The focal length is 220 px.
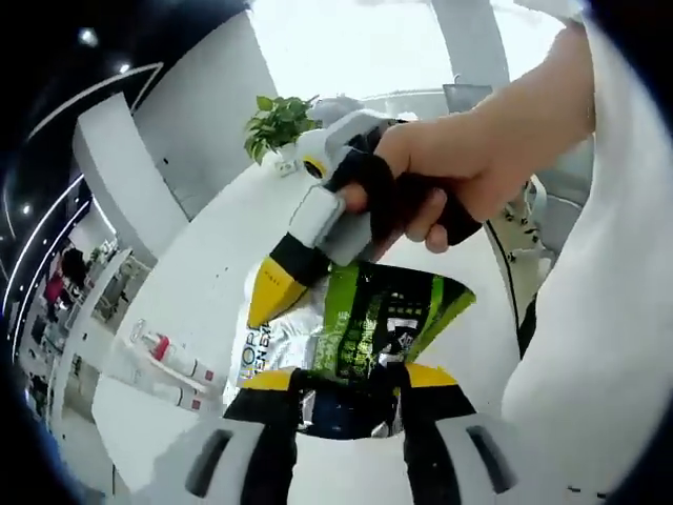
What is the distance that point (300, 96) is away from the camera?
172.1cm

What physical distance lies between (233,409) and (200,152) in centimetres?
318.4

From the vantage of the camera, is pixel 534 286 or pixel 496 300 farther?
pixel 534 286

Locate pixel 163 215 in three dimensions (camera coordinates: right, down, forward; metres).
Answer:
(-2.121, -0.597, 1.878)

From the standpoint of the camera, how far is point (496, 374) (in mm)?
202

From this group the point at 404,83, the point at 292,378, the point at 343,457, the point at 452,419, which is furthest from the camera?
the point at 404,83

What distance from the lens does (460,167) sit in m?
0.106

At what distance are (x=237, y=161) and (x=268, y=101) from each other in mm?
1944

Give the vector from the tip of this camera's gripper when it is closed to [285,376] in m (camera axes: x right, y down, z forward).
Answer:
(-0.026, 0.001, -0.032)

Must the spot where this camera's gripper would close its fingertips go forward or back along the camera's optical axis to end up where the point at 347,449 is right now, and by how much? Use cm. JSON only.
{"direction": "forward", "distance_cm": 6.8}

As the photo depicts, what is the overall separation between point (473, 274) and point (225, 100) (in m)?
2.810

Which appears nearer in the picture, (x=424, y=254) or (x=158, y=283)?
(x=424, y=254)

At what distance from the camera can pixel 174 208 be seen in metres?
2.020

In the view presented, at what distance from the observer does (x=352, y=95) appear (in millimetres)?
1692

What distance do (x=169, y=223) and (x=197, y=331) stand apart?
8.094ft

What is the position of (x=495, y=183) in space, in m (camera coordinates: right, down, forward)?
(0.090, -0.050, 0.105)

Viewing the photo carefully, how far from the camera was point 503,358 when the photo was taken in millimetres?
211

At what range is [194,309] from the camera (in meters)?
0.433

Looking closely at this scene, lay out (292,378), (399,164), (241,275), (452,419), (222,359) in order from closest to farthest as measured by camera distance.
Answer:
(452,419)
(292,378)
(399,164)
(222,359)
(241,275)

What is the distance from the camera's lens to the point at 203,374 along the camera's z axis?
234 millimetres

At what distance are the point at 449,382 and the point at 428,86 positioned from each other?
238.9 centimetres

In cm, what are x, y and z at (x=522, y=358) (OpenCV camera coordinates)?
(22.7, 11.8, 20.2)

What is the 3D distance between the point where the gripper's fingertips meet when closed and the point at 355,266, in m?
0.051

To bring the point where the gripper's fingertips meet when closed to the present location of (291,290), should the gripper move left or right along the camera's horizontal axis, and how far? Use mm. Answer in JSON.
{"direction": "left", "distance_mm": 28}

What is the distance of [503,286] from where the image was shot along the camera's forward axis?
0.912 feet

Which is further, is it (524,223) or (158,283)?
(524,223)

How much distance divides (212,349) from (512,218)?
1.947 m
